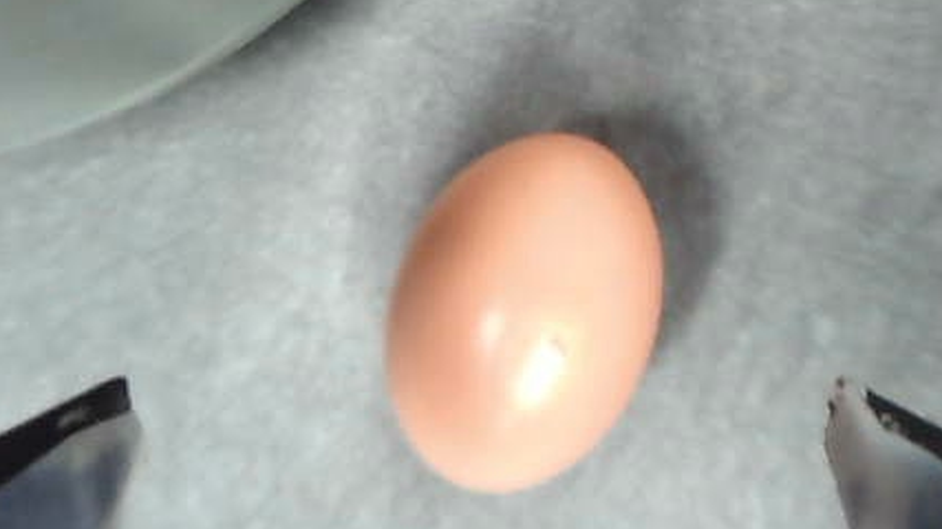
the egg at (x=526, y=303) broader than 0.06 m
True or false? false
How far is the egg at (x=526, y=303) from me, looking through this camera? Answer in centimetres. about 14.9 cm
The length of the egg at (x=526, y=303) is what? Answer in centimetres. about 5.9 cm
